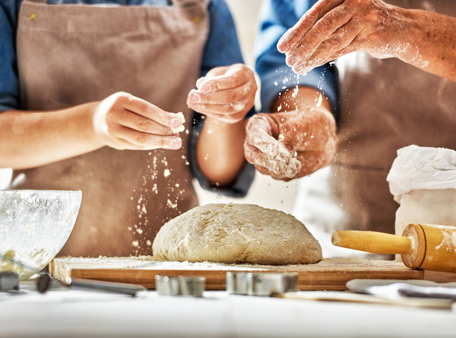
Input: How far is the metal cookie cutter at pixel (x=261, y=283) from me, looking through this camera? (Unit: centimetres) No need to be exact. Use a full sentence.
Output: The camera is 68 cm from the metal cookie cutter at pixel (x=261, y=283).
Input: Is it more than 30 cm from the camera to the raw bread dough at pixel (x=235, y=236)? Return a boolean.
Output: True
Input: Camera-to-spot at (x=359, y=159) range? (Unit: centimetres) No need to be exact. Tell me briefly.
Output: 115 cm, roughly.
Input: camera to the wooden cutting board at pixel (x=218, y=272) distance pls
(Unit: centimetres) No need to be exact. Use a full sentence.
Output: The wooden cutting board at pixel (x=218, y=272) sits about 74 cm away.
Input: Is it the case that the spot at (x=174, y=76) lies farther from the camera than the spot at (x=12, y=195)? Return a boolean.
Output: True
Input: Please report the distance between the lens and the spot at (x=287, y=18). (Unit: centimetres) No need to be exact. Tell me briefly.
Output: 117 cm from the camera.
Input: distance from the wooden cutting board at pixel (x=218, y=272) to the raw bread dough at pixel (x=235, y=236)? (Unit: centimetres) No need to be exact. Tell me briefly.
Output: ~7 cm
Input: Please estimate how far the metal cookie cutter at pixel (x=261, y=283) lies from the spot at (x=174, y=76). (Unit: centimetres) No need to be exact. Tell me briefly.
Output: About 55 cm apart.
